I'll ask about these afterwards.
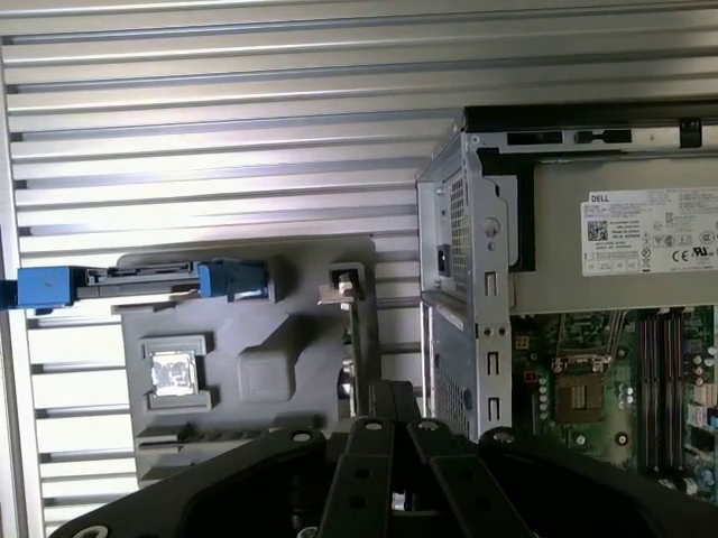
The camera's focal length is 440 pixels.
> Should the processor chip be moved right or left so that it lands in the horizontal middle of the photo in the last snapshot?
right
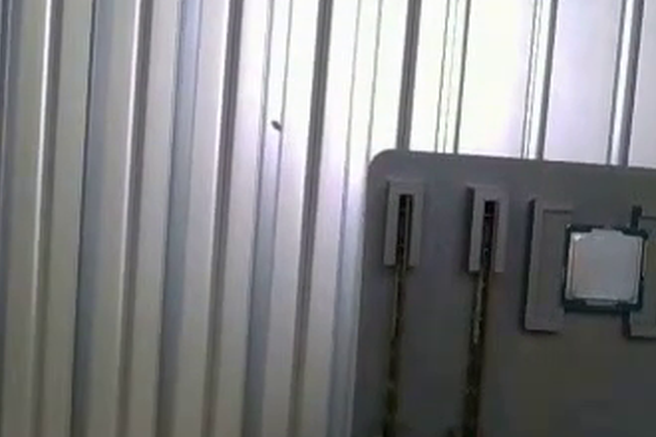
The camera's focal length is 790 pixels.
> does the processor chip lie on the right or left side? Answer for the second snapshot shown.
right
